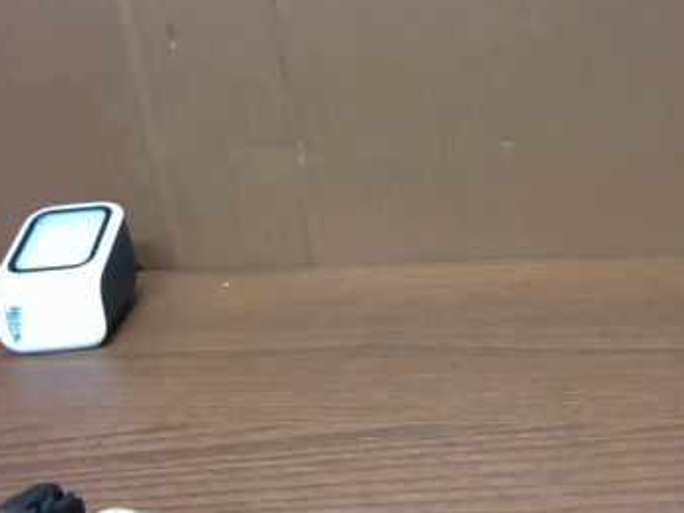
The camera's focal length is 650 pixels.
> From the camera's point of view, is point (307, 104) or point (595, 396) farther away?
Point (307, 104).
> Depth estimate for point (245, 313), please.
577 mm.
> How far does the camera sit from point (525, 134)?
566 mm.
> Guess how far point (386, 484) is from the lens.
356 mm.
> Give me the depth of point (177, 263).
689 mm.
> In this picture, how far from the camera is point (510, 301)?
533 mm.
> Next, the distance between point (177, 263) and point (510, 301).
348 mm.
